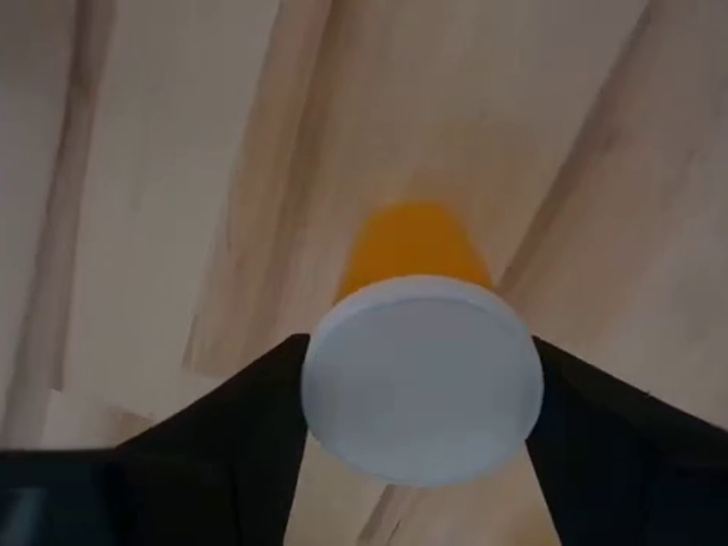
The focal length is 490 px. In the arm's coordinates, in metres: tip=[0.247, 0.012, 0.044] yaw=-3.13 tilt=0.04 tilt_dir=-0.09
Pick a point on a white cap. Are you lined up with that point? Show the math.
White cap: pixel (422, 369)
Where the gripper would land: (418, 363)
Offset right in the image ~ -0.001 m
Offset up in the image ~ 0.011 m
Image right, in the arm's axes = (cos(yaw), sin(yaw)) = (cos(-3.13), sin(-3.13)) = (-1.000, -0.012)
Image up, in the arm's axes = (-sin(yaw), cos(yaw)) = (0.012, -1.000)
Move = offset right * image right + offset up * image up = -0.001 * (-1.000, -0.012) + 0.011 * (0.012, -1.000) = (0.001, -0.011) m
Target = tip + move = (0.247, 0.012) + (0.001, -0.011) = (0.248, 0.001) m
Length of the move = sqrt(0.001**2 + (-0.011)**2) = 0.011 m
Lined up (within 0.02 m)? 0.011 < 0.02, so yes
